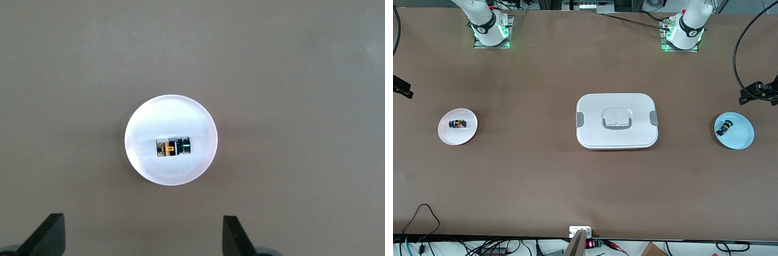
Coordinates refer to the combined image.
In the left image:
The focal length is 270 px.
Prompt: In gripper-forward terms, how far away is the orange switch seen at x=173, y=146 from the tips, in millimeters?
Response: 357mm

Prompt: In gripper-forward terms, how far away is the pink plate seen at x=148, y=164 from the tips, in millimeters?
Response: 389mm

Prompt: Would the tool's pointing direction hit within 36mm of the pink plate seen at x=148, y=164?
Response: no

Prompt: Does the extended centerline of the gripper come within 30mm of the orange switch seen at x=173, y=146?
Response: no

